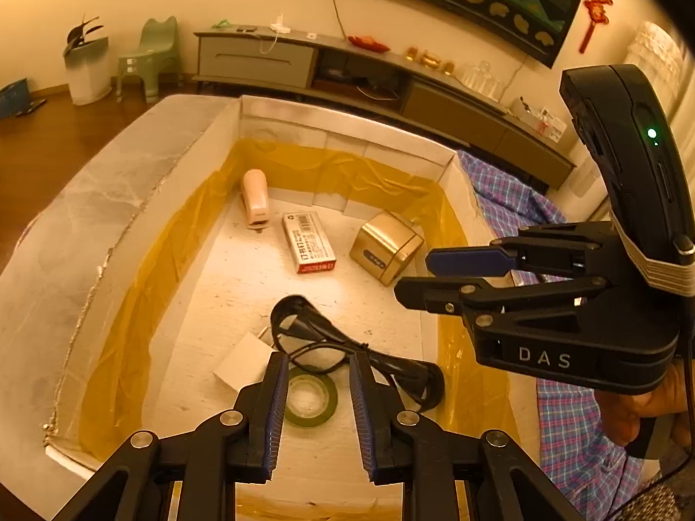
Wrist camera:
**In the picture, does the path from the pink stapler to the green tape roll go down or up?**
down

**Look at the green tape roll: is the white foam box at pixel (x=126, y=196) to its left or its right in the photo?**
left

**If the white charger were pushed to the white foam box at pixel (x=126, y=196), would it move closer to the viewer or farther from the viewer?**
farther

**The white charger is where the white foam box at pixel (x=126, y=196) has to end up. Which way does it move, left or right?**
right

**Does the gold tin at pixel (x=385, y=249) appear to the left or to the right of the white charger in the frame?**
right

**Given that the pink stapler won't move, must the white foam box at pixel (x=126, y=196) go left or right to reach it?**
right

